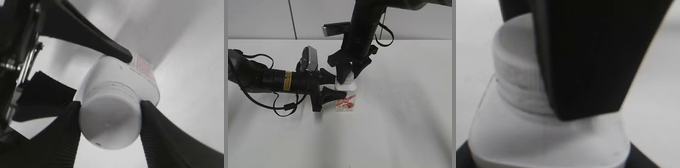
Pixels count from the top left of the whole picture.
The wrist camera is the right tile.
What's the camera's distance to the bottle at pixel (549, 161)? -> 3.5 in, roughly.
